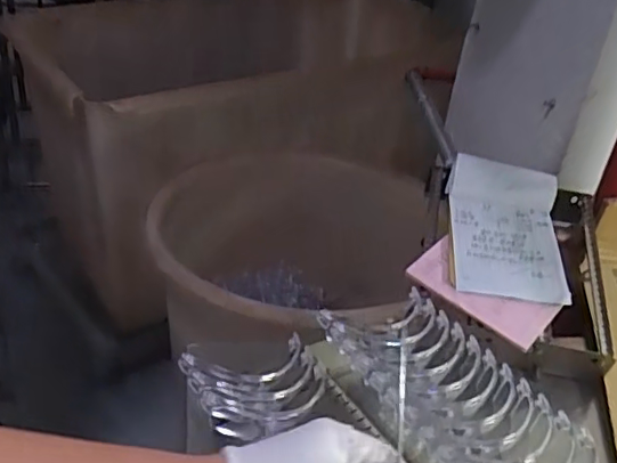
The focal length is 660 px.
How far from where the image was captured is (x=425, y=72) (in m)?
1.59

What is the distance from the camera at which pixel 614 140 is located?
3.142 feet

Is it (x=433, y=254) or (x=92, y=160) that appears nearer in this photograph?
(x=433, y=254)

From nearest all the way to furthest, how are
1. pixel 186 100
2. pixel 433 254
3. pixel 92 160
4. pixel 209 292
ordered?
1. pixel 433 254
2. pixel 209 292
3. pixel 186 100
4. pixel 92 160

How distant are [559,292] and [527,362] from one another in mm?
96

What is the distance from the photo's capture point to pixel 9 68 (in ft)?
7.79

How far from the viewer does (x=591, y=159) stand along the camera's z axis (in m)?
0.97

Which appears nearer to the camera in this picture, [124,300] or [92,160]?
[92,160]

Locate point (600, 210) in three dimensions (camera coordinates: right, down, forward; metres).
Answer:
(0.426, -0.031, 0.958)

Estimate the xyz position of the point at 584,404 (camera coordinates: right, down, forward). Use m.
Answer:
(0.342, 0.214, 0.814)

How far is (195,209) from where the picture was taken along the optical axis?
5.119 feet

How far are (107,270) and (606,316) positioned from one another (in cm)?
140.2

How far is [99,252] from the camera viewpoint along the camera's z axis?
1.86m

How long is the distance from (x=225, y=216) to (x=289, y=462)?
1.23 metres

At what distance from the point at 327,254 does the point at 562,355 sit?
3.284 feet

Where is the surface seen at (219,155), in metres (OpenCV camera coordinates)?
(-0.192, -0.164, 1.422)

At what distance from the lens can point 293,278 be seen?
162.3 centimetres

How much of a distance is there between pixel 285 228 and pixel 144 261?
15.61 inches

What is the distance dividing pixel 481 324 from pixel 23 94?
211.4 centimetres

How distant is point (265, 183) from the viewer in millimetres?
1628

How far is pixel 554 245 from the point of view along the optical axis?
2.933ft

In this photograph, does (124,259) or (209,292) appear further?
(124,259)

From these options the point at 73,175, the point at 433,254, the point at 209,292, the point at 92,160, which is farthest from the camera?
the point at 73,175
